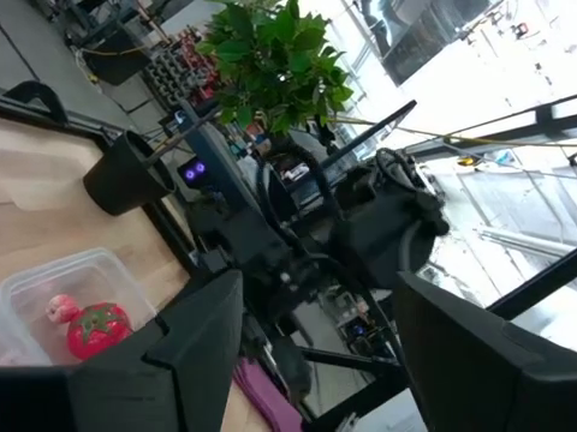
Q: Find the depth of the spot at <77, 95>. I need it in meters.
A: Looks like 2.955 m.
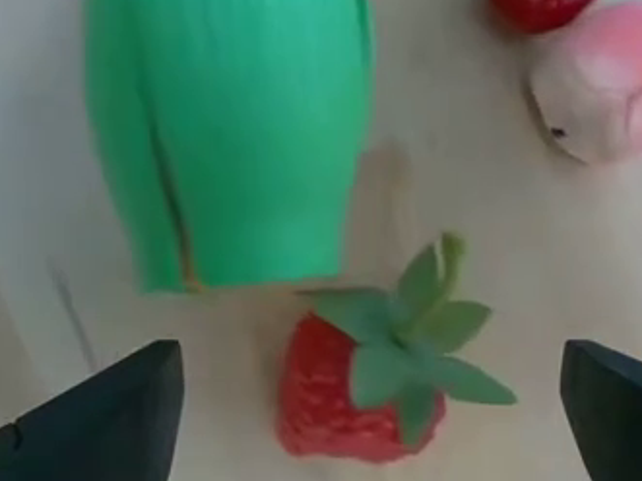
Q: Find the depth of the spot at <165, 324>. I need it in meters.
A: Looks like 0.130 m.
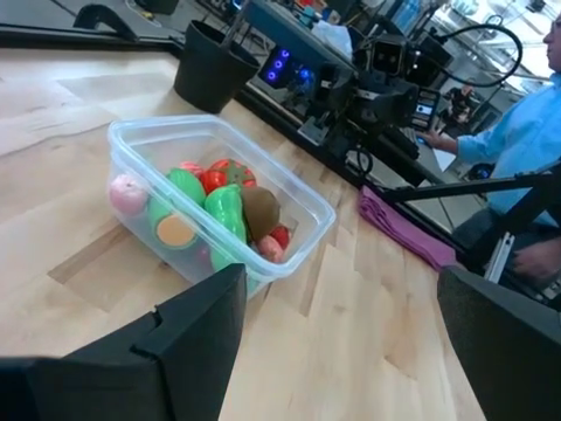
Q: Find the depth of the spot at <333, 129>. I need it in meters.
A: Looks like 0.730 m.
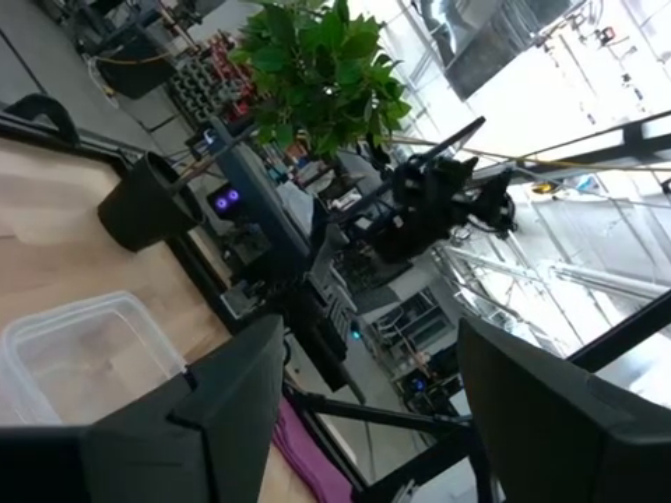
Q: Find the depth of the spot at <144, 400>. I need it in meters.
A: Looks like 0.065 m.
